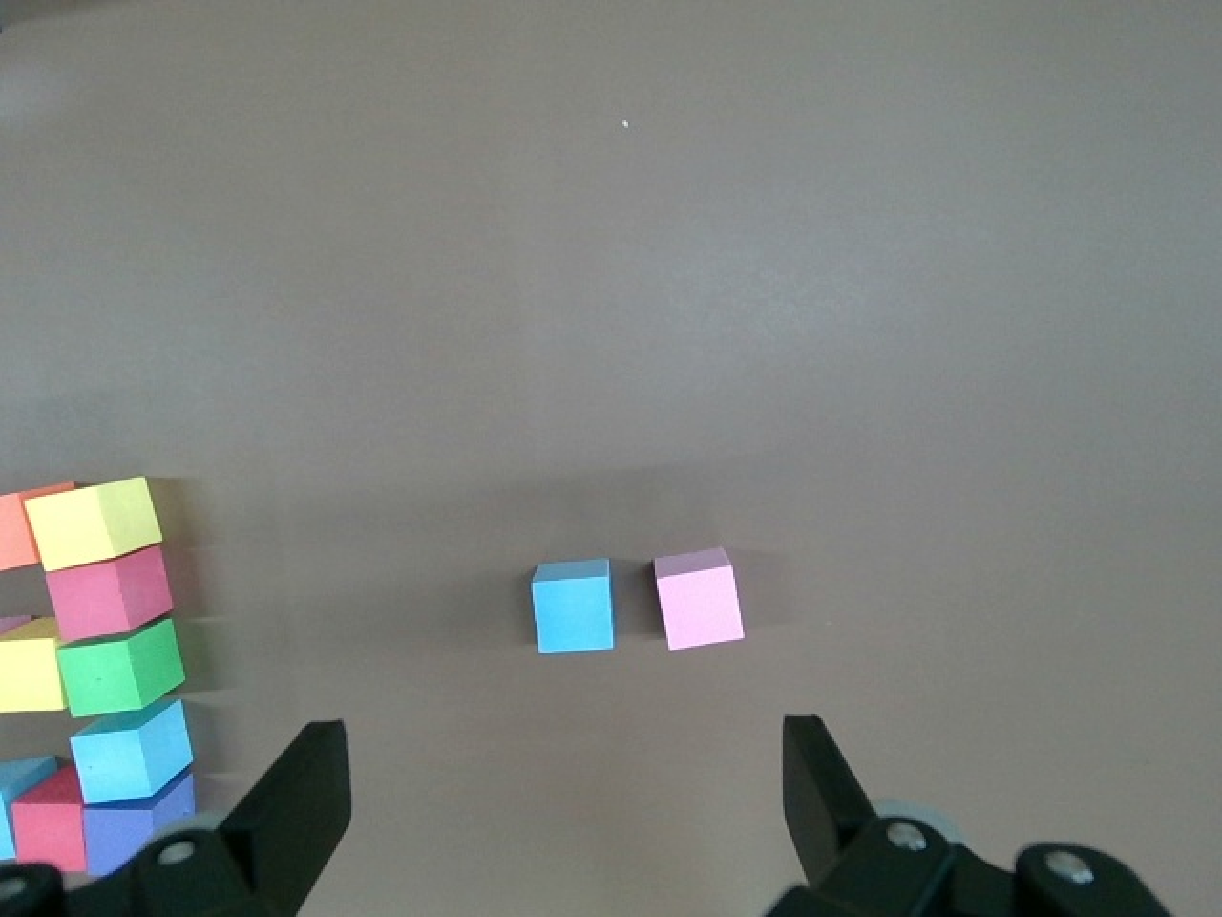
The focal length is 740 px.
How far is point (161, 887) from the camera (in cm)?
9.6
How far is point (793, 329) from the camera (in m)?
0.611
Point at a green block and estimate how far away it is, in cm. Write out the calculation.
Location: (111, 673)
Edge pixels: (113, 638), (132, 709)
Size in pixels = √((132 − 113)² + (709 − 638)²) = 73 px
Actual size ≈ 6.1 cm
Depth = focal length × actual size / size in pixels = 740 × 6.1 / 73 = 61.8 cm
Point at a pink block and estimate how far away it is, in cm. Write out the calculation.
Location: (111, 597)
Edge pixels: (103, 563), (121, 633)
Size in pixels = √((121 − 103)² + (633 − 563)²) = 72 px
Actual size ≈ 5.9 cm
Depth = focal length × actual size / size in pixels = 740 × 5.9 / 72 = 60.6 cm
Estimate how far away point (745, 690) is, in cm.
65.1
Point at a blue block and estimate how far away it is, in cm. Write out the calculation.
Location: (575, 619)
Edge pixels: (570, 563), (575, 651)
Size in pixels = √((575 − 570)² + (651 − 563)²) = 88 px
Actual size ≈ 7.1 cm
Depth = focal length × actual size / size in pixels = 740 × 7.1 / 88 = 59.7 cm
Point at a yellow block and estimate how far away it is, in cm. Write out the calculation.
Location: (31, 686)
Edge pixels: (28, 622), (33, 710)
Size in pixels = √((33 − 28)² + (710 − 622)²) = 88 px
Actual size ≈ 7.5 cm
Depth = focal length × actual size / size in pixels = 740 × 7.5 / 88 = 63.1 cm
